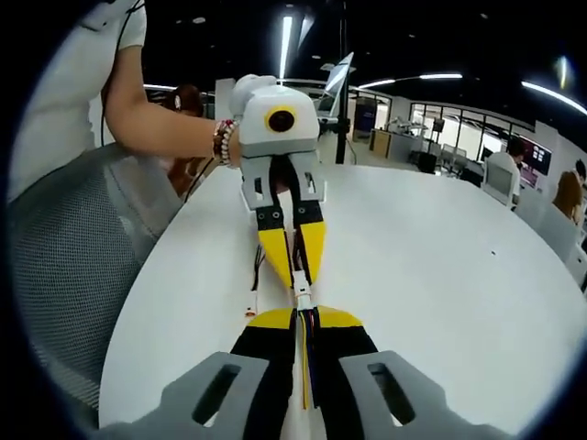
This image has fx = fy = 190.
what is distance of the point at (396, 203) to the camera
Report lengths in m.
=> roughly 0.393m
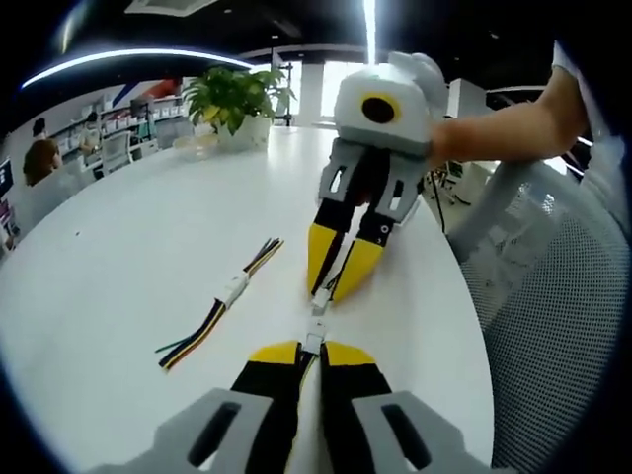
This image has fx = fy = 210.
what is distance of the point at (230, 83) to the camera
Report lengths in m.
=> roughly 0.461m
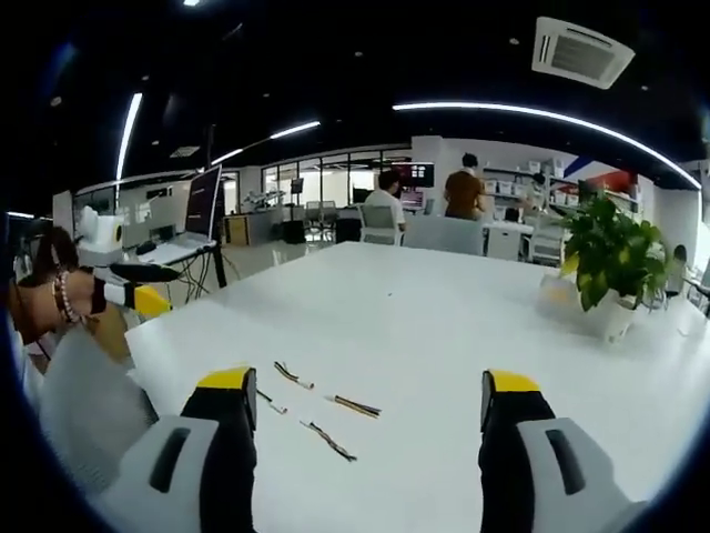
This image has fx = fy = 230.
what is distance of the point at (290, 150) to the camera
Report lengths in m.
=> roughly 5.591m
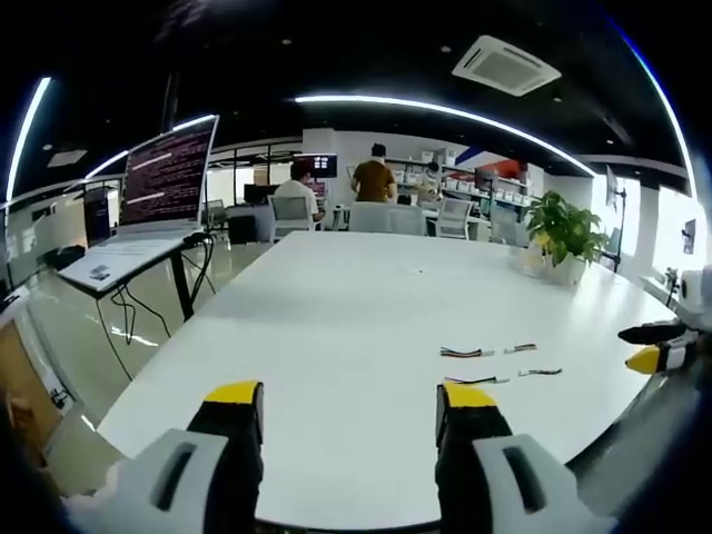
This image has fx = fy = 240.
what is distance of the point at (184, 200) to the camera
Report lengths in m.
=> roughly 0.367m
